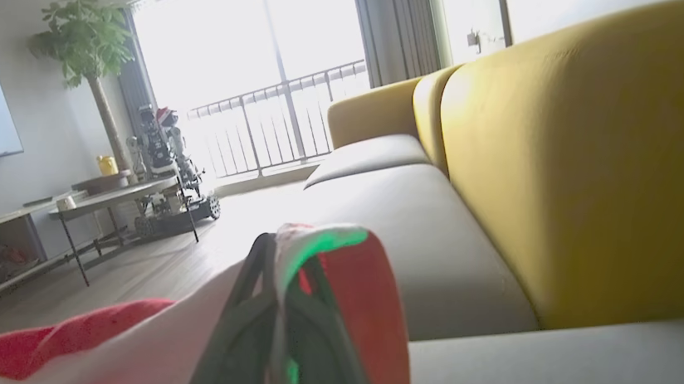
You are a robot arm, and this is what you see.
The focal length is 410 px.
**Question:** What's the length of the vector from the spot at pixel (126, 244) to the spot at pixel (78, 300) in feet?
**Answer:** about 3.0 feet

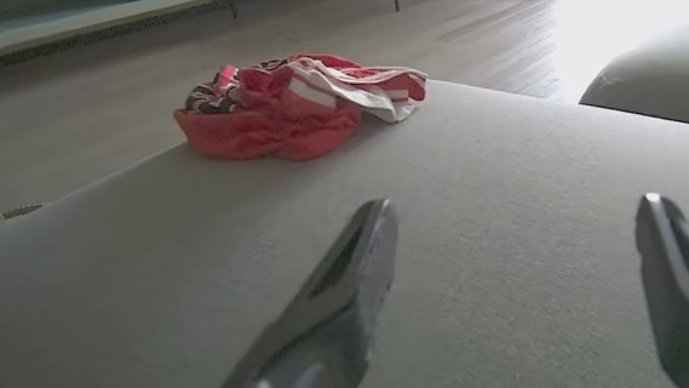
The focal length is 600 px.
**Question:** What's the length of the vector from the spot at pixel (529, 244) to the spot at pixel (375, 6) in feet?
**Answer:** about 7.4 feet

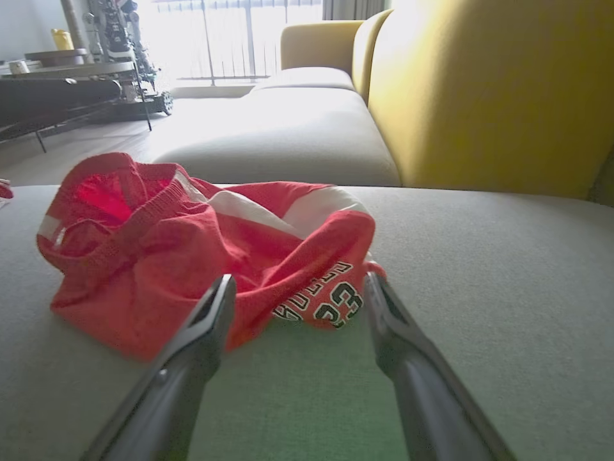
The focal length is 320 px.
**Question:** What's the length of the vector from the spot at pixel (60, 308) to the spot at pixel (253, 296) in feet?
**Answer:** about 0.5 feet

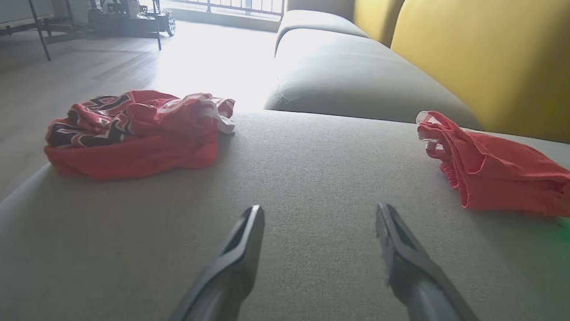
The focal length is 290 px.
**Question:** What's the length of the vector from the spot at pixel (57, 319) to the spot at pixel (169, 33) in feet?
**Answer:** about 9.2 feet

